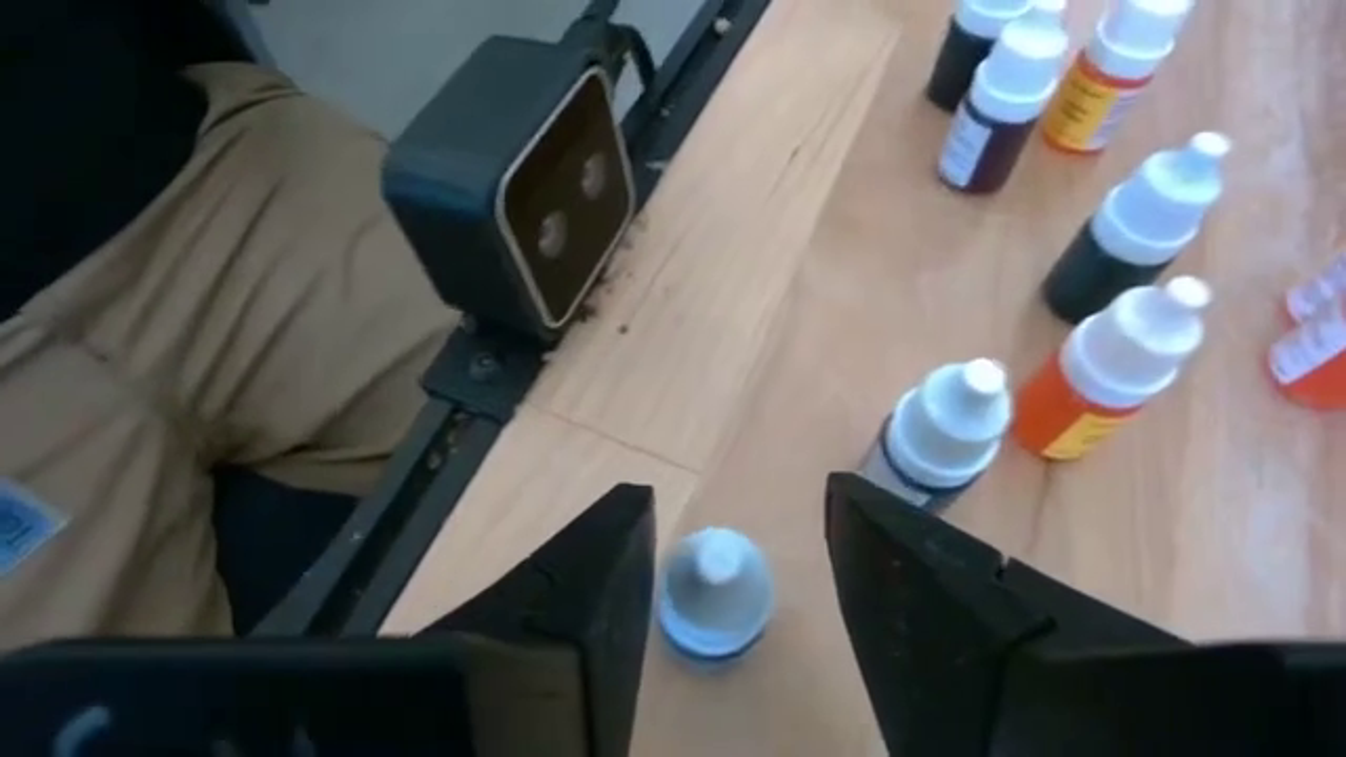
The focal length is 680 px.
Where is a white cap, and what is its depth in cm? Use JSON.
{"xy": [939, 430], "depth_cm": 10.7}
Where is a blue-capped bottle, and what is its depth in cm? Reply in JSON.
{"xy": [716, 594], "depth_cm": 9.5}
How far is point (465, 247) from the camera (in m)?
0.127
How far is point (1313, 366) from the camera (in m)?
0.143
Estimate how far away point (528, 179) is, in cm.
12.4
